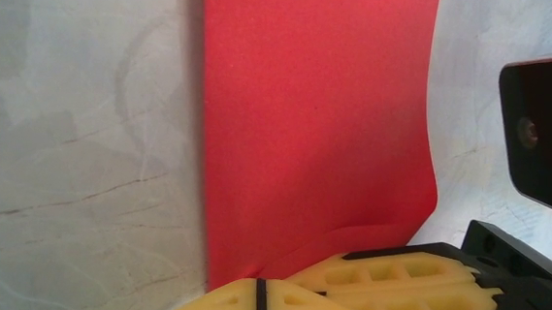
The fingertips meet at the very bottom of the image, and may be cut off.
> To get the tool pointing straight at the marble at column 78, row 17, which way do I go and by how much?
3.1 cm to the left, 6.6 cm up.
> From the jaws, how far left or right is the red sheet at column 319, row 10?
1.4 cm to the right.
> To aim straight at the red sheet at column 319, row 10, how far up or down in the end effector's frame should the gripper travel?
6.4 cm up.
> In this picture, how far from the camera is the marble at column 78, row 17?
About 6.3 cm.
